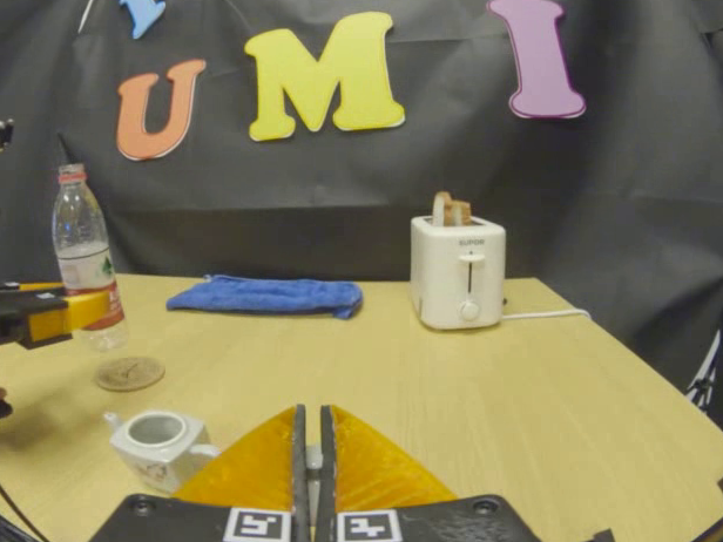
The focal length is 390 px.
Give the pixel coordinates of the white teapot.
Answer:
(157,435)

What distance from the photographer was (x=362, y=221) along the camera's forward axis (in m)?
0.749

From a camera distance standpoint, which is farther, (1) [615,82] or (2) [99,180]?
(2) [99,180]

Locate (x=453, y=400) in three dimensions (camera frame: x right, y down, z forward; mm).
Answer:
(97, 151, 357)

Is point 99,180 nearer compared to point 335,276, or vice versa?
point 335,276

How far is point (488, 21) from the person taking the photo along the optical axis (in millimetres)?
560

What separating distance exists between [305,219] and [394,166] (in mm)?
226

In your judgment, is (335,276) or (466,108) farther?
(335,276)

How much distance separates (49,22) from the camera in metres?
0.704

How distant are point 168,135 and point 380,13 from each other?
63.9 centimetres

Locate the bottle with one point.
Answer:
(83,243)

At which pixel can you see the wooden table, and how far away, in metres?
[502, 401], 0.345 metres

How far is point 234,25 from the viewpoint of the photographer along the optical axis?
0.729 meters

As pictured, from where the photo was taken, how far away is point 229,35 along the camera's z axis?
2.430 ft

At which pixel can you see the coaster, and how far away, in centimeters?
(130, 374), 37.9 centimeters

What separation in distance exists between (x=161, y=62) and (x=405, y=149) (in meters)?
0.782

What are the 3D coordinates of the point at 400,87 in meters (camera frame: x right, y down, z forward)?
(0.088, -0.412, 0.664)

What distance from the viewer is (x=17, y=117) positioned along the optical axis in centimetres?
72.0

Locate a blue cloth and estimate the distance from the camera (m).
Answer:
[267,293], 0.675 m

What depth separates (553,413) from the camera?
308mm

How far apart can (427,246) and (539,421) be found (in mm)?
315

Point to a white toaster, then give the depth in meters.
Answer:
(457, 275), 0.509 meters

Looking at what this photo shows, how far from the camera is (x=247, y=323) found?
1.927 feet
